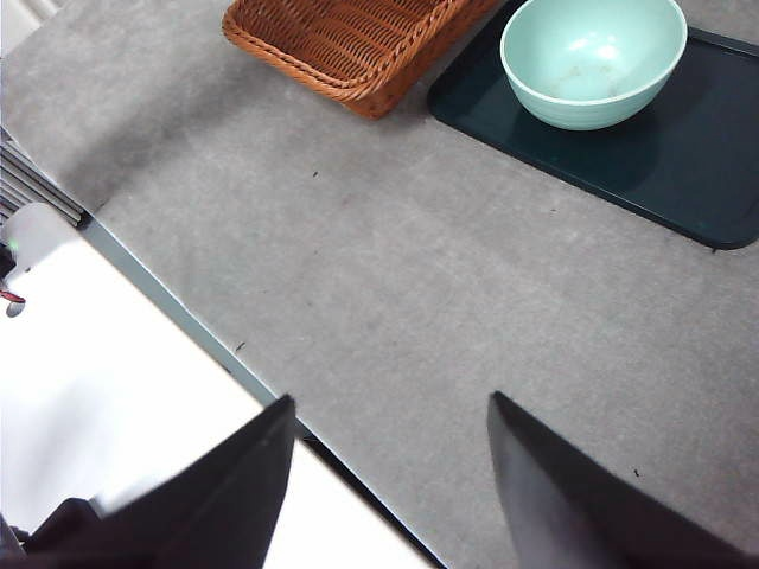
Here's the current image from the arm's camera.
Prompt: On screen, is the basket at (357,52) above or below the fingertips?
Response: In the shot, the basket at (357,52) is above the fingertips.

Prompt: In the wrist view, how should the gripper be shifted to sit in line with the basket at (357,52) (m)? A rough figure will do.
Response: I'd say 0.03 metres left and 0.09 metres up.

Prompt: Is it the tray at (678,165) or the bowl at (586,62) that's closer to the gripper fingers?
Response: The tray is the closer one.

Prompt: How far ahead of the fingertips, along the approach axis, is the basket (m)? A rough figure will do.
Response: 0.43 metres.

